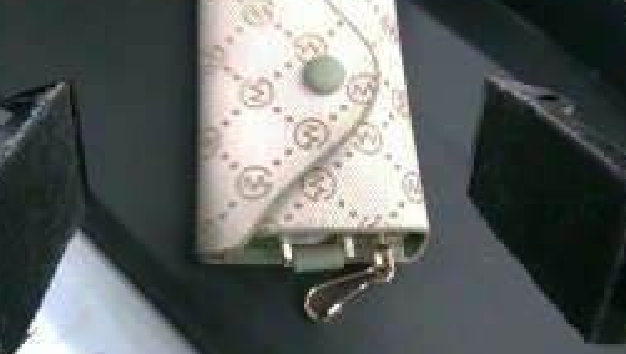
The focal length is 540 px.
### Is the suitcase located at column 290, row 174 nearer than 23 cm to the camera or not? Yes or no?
I don't see the suitcase anywhere in the frame.

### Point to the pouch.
column 310, row 133

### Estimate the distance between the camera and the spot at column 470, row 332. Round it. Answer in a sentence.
The spot at column 470, row 332 sits 16 cm from the camera.

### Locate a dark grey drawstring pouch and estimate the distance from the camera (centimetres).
This photo doesn't show any dark grey drawstring pouch.

